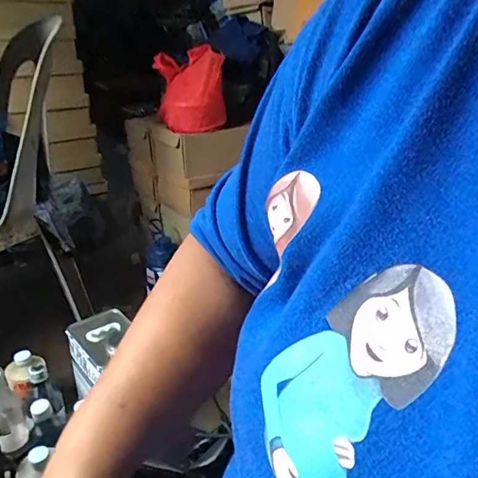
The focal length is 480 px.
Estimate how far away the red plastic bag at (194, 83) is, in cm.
113.0
